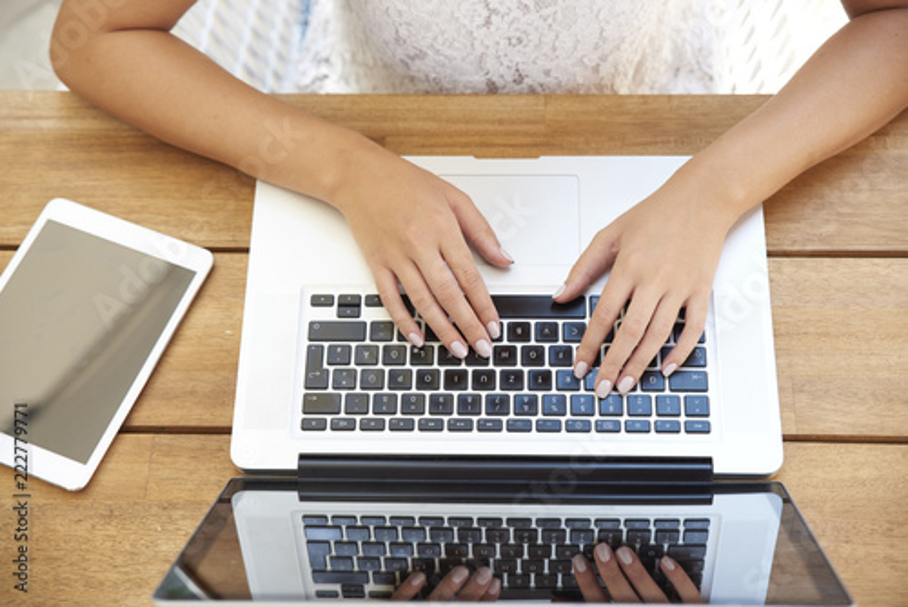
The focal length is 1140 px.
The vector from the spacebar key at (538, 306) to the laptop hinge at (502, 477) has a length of 12.4 cm.
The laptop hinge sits 75.4 cm from the camera.
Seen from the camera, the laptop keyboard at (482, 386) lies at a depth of 77.6 cm.
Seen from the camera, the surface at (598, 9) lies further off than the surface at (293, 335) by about 15.1 cm.
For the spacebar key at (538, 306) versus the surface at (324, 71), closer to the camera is the spacebar key at (538, 306).
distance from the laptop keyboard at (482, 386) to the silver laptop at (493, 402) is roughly 1.4 cm
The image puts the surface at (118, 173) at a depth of 87.2 cm.
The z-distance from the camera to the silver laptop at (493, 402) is 77.1 cm.
